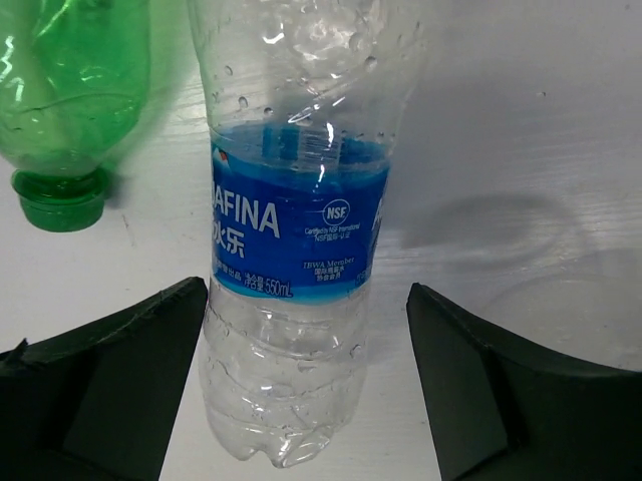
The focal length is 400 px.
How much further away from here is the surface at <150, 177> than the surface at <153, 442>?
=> 0.06 m
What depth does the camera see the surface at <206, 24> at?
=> 0.13 m
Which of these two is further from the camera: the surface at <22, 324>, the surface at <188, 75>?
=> the surface at <22, 324>
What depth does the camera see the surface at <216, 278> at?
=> 0.14 m
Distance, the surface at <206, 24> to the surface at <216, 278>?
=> 0.09 m
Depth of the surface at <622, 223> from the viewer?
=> 0.15 m
